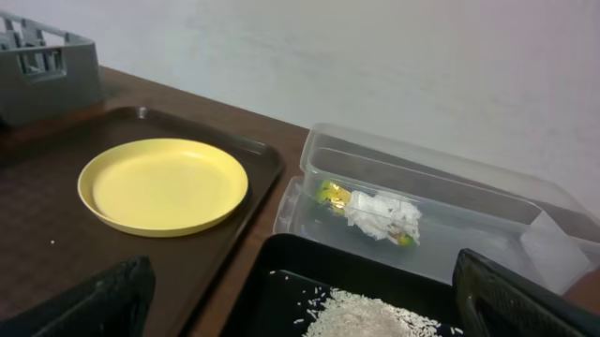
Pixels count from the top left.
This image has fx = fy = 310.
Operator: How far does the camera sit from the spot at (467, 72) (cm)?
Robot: roughly 50.7 cm
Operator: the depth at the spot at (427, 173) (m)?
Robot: roughly 0.401 m
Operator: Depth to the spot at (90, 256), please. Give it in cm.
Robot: roughly 27.2 cm
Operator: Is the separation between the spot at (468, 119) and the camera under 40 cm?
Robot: no
